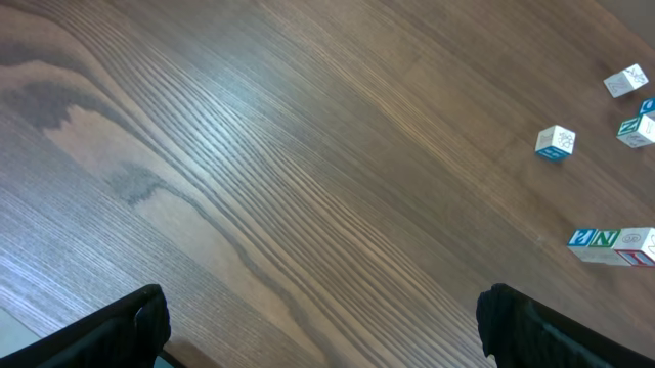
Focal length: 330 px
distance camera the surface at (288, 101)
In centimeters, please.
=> 39.9 centimeters.
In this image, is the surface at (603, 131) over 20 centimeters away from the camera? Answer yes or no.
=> Yes.
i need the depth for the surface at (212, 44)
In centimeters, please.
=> 39.7 centimeters.
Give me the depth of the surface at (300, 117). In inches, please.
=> 15.7 inches.
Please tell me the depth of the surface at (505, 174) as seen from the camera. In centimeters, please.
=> 42.9 centimeters.
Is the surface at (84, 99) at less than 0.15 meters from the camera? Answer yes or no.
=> No.
